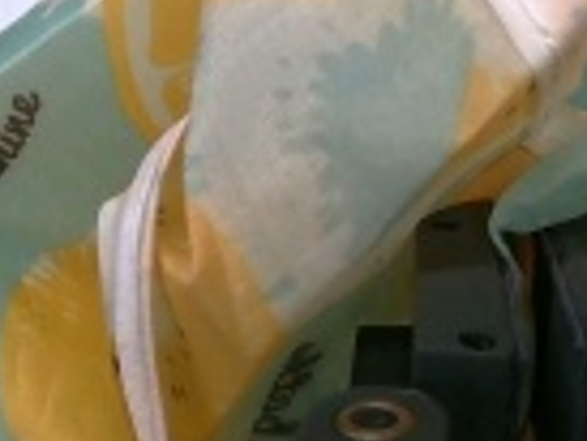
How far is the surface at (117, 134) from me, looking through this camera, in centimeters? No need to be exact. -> About 11 centimeters
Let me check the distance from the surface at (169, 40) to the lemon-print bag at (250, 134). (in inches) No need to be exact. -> About 1 inch
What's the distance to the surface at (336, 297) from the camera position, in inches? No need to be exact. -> About 3 inches
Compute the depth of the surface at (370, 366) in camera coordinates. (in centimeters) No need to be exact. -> About 8 centimeters
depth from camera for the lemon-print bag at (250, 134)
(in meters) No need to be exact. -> About 0.08 meters
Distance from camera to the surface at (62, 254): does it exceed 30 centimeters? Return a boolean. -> False
